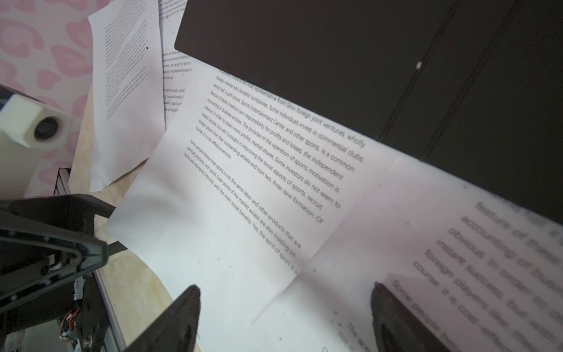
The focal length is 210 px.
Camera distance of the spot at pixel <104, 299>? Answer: 273 mm
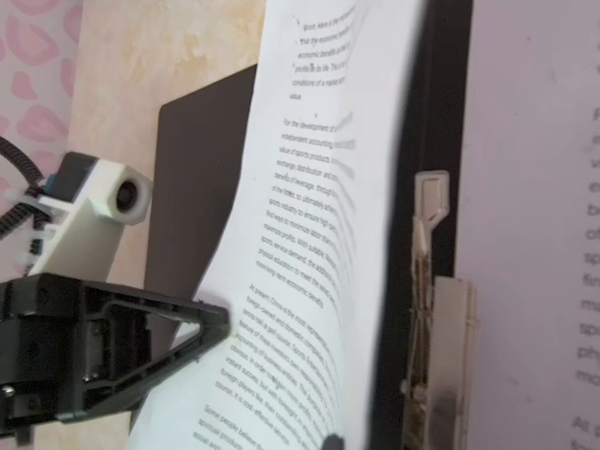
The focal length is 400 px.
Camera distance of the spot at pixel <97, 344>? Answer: 216 mm
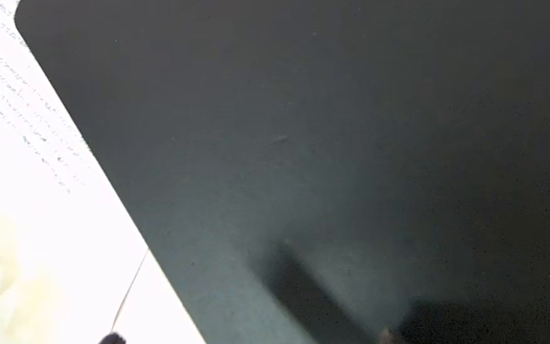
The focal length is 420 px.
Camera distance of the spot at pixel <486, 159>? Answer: 93 mm
